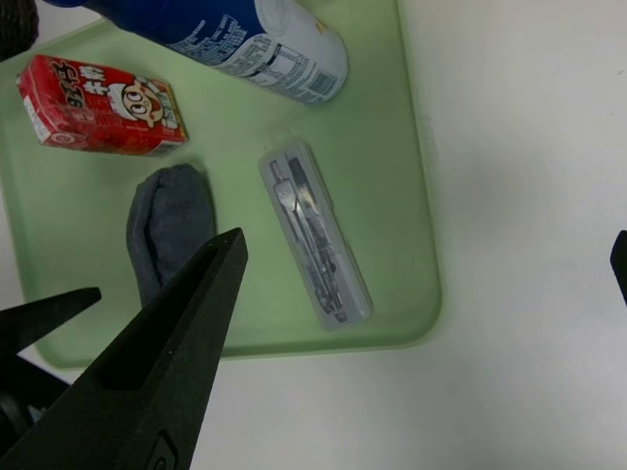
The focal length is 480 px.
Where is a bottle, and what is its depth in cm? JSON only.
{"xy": [259, 39], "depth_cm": 21.8}
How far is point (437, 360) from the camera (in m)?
0.308
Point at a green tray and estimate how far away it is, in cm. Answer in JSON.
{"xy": [67, 188], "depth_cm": 40.3}
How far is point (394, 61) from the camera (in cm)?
29.6
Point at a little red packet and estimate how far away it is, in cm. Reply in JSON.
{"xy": [99, 109], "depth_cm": 29.6}
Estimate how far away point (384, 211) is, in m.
0.308
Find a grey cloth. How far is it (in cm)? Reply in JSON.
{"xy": [171, 221], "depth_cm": 32.0}
